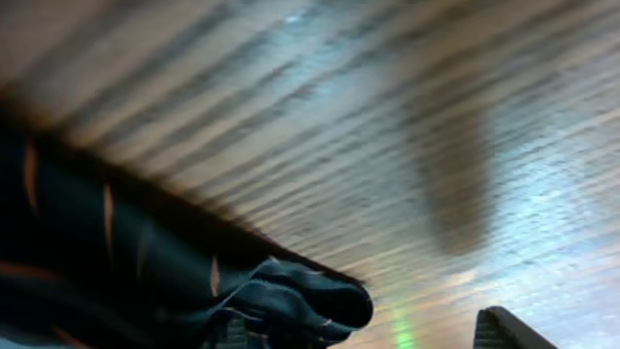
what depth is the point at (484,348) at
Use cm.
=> ~8.8 cm
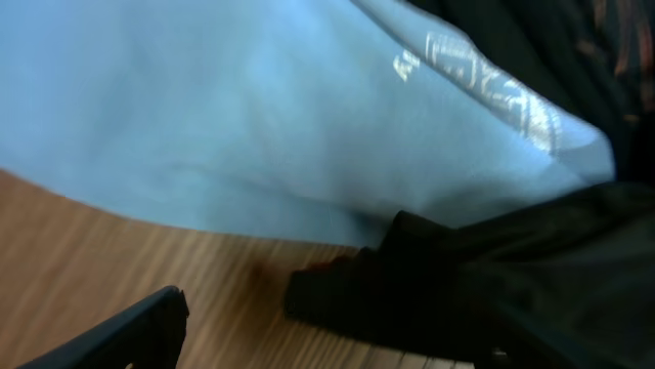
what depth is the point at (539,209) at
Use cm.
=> ~14.4 cm
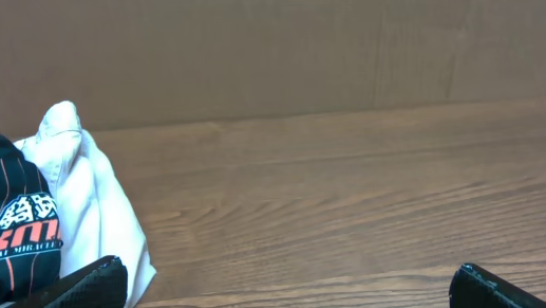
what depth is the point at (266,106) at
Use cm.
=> ~61.5 cm
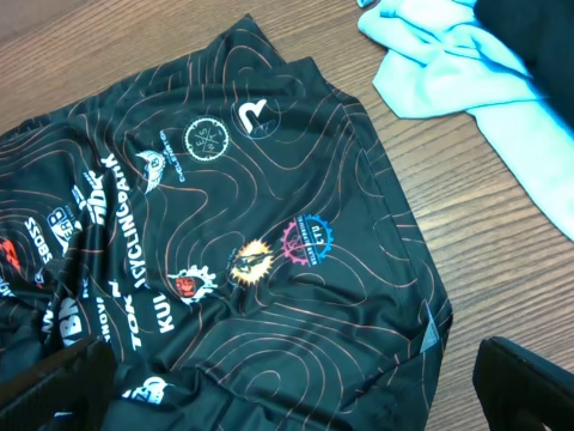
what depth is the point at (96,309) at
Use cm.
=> ~33.7 cm
